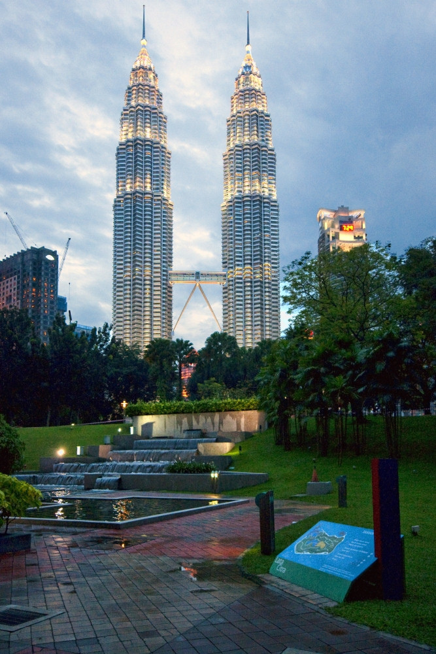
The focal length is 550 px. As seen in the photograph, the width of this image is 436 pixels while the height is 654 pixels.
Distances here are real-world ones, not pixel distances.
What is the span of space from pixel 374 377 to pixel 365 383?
78 cm

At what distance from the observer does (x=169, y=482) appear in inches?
870

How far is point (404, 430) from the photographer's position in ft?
94.6

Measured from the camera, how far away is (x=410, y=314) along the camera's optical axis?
106 ft

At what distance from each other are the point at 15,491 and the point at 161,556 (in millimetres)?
2682

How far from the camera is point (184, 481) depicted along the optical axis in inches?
857

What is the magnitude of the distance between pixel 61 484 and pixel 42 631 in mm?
23109

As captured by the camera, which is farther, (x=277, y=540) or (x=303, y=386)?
(x=303, y=386)

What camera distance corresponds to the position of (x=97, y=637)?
209 inches

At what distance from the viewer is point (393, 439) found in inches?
1015

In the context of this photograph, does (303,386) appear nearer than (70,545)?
No

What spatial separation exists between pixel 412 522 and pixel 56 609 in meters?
8.14

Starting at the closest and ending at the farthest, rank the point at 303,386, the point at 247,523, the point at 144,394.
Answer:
the point at 247,523 < the point at 303,386 < the point at 144,394

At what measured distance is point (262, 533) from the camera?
902cm

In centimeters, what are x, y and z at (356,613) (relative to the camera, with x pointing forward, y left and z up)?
(577, -145, -300)

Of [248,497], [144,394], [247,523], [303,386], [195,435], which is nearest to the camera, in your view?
[247,523]

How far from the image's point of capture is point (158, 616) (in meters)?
5.93

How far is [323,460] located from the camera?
26094 millimetres

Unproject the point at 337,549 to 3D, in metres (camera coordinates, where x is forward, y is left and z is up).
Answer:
(6.64, -1.44, -2.68)

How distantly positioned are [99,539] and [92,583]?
379cm

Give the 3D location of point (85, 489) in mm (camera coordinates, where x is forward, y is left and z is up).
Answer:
(23875, 5730, -7049)

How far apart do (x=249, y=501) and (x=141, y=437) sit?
2258 cm
